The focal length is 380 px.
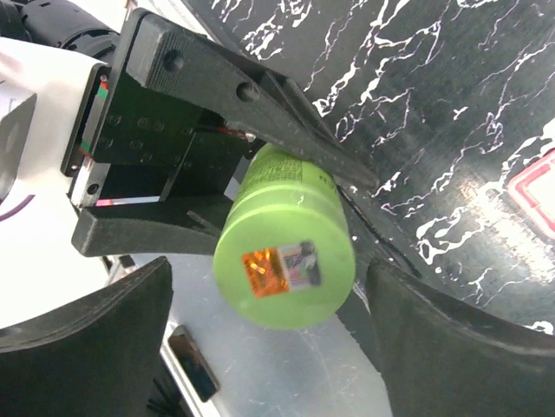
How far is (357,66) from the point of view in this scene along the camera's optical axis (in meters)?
0.443

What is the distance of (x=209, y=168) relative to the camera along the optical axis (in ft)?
0.674

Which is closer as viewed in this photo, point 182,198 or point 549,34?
point 182,198

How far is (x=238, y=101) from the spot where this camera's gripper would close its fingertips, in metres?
0.065

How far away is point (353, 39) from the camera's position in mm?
442

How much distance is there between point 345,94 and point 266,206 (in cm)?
37.2

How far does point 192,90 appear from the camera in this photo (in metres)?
0.142

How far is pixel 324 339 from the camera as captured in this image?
534 mm

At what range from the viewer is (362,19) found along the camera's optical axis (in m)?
0.431

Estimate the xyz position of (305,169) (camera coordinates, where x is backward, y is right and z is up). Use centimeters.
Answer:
(-15.9, 1.2, 1.6)

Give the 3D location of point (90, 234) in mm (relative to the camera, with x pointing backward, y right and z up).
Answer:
(-153, -77, -11)

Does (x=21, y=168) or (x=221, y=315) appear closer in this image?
(x=21, y=168)

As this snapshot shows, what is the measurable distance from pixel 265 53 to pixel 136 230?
0.428 meters

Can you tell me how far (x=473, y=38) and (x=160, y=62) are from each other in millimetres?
348

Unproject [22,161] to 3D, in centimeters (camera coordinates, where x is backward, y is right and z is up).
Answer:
(-14.1, -9.7, 1.8)

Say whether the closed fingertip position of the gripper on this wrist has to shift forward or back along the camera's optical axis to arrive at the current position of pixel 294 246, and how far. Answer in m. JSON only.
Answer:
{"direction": "back", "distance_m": 0.023}

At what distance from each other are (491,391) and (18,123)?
143 millimetres

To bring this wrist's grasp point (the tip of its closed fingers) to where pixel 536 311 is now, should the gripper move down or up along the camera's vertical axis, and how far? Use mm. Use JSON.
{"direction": "down", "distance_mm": 80}

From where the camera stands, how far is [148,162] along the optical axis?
171 millimetres

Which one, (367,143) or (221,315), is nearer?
(367,143)

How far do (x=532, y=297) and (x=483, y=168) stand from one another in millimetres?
135

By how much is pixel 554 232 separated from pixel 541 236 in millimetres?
14

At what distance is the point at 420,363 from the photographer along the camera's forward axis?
0.307 feet

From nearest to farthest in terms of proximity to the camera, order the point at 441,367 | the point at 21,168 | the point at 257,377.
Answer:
1. the point at 441,367
2. the point at 21,168
3. the point at 257,377

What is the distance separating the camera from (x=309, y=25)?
0.476 m

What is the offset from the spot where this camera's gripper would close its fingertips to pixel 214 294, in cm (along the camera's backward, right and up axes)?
(-53.0, -11.1, -13.6)

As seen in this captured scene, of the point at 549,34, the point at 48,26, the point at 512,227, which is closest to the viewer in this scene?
the point at 48,26
